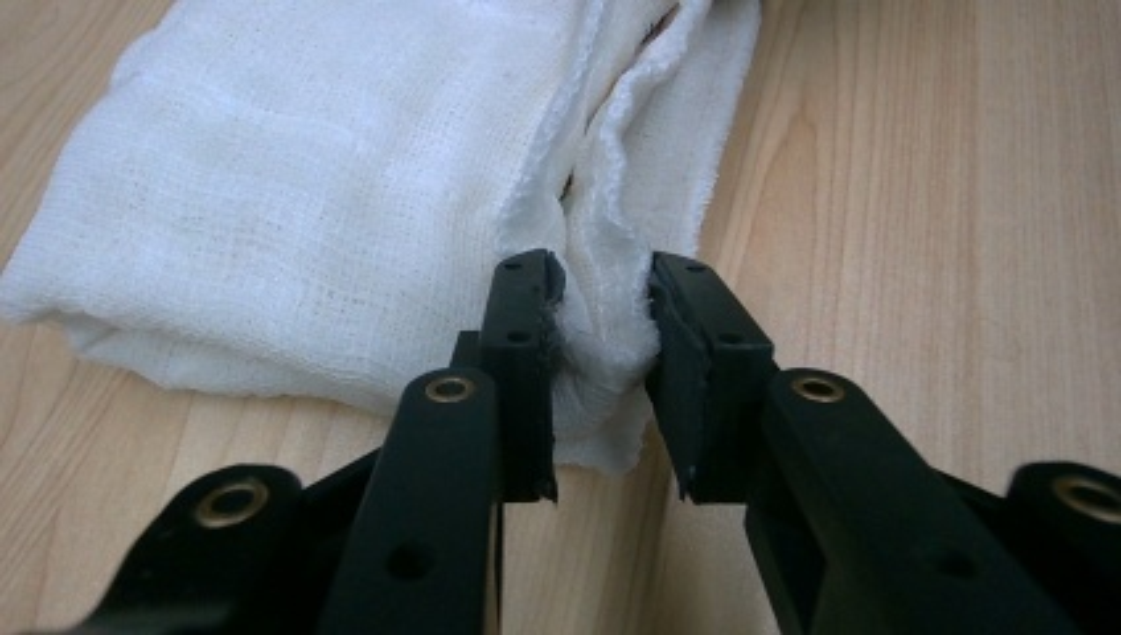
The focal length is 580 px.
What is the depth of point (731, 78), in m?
0.134
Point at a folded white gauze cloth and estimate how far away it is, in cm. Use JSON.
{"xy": [329, 199], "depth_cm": 10.5}
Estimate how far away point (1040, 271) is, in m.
0.120
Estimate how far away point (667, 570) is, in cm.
10.4
